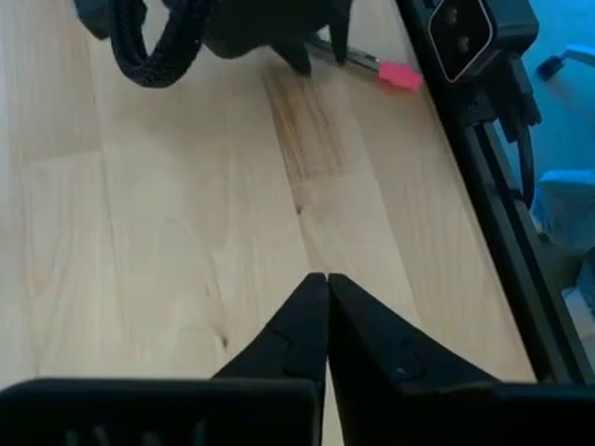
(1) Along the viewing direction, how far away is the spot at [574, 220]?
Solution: approx. 91.6 centimeters
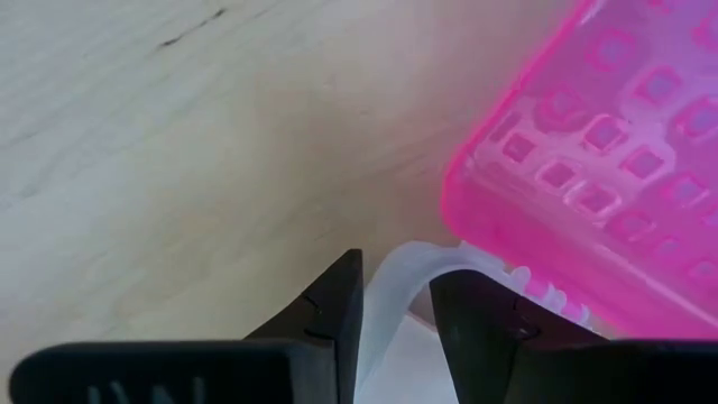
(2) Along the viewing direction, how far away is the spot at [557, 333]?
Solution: approx. 6.0 centimeters
